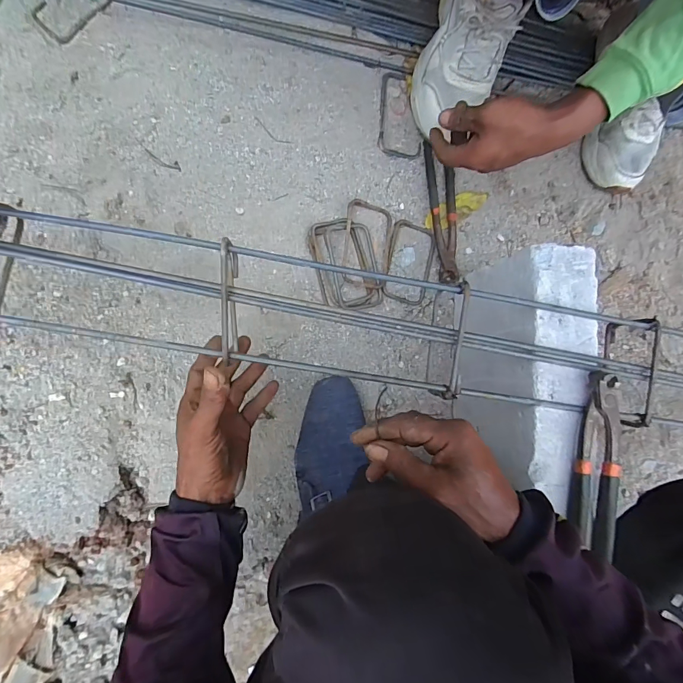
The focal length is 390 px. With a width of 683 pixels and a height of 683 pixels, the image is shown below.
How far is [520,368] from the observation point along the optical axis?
433 millimetres

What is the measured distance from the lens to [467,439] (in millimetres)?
288

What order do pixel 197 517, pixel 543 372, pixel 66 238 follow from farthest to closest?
pixel 66 238
pixel 543 372
pixel 197 517

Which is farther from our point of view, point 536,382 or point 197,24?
point 197,24

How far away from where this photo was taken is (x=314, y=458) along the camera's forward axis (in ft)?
1.680

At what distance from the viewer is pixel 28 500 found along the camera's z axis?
48.2 centimetres

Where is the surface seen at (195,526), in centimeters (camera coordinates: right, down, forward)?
(-12.1, 15.4, 32.3)

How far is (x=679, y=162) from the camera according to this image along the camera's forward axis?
672mm

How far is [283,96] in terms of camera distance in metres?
0.543

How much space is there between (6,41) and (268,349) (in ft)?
1.742

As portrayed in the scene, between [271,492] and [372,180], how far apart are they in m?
0.469

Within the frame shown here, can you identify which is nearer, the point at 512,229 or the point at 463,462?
the point at 463,462

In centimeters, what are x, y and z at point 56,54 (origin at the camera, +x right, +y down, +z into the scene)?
(-37.4, -37.7, 51.0)

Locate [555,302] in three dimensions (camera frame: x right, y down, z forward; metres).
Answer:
(0.224, -0.041, 0.406)

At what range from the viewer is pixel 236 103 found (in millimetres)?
530

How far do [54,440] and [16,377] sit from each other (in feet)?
0.299

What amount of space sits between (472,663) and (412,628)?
2.2 centimetres

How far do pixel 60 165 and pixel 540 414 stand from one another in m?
0.653

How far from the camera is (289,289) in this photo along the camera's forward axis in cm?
53.9

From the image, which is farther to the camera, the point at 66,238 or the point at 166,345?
the point at 66,238

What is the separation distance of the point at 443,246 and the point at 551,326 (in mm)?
227

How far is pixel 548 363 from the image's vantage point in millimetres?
402

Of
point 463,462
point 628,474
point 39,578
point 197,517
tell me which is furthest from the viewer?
point 628,474
